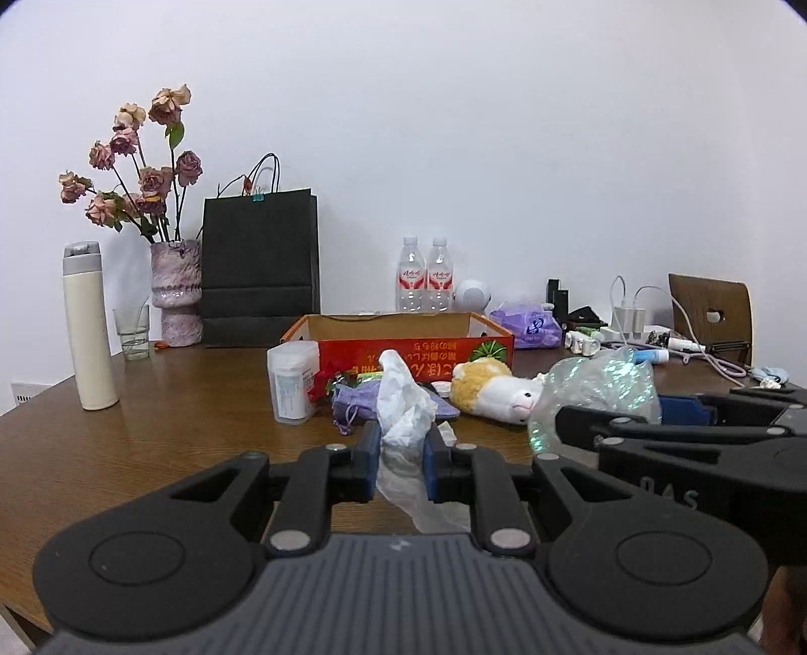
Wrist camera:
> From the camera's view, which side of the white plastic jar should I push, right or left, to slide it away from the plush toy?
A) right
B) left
A
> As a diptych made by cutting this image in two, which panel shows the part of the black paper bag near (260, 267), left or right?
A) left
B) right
A
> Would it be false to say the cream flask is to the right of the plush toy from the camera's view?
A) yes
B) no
A
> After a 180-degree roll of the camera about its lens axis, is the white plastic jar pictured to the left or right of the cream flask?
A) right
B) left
B
